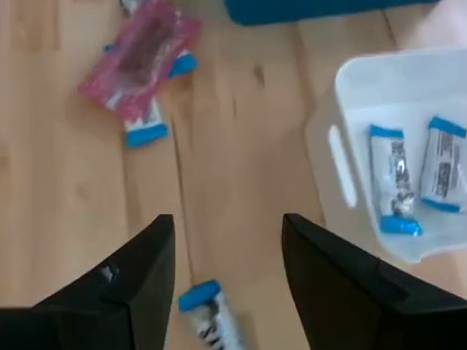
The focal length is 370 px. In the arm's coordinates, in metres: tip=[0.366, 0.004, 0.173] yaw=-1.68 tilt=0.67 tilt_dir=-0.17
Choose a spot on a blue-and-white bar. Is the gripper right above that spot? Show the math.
Blue-and-white bar: pixel (213, 319)
Where the gripper would land: (206, 268)
Error right in the image ≈ 0.004 m
Error up in the image ≈ -0.036 m
Image right, in the arm's axes = (cos(yaw), sin(yaw)) = (cos(-1.68), sin(-1.68)) = (-0.109, -0.994)
Image up, in the arm's axes = (-sin(yaw), cos(yaw)) = (0.994, -0.109)
Move = error right × image right + error up × image up = 0.004 × (-0.109, -0.994) + (-0.036) × (0.994, -0.109) = (-0.036, 0.000) m
Goal = tip + move = (0.366, 0.004) + (-0.036, 0.000) = (0.330, 0.004) m
Distance to move = √((-0.036)² + 0.000²) = 0.036 m
Lined up (within 0.02 m)? 0.036 ≥ 0.02, so no
